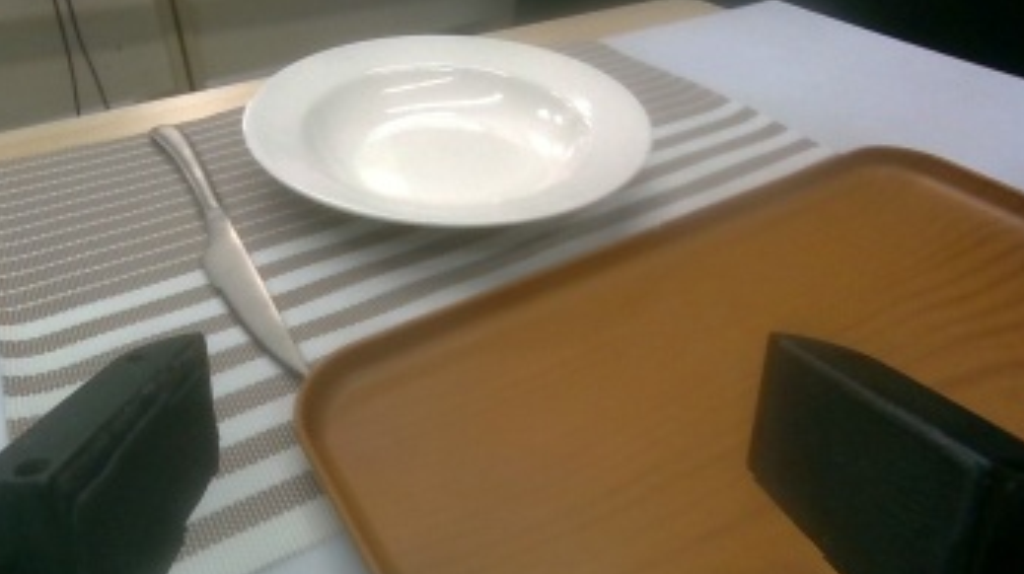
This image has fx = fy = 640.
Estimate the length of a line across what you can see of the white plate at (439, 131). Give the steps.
True size ≈ 20.4 cm
Opposite edges: (247, 131), (649, 131)
Size in the image = 649 - 247 = 402 px
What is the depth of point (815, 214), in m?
0.328
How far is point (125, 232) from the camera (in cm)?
31.4
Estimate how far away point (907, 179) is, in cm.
35.6
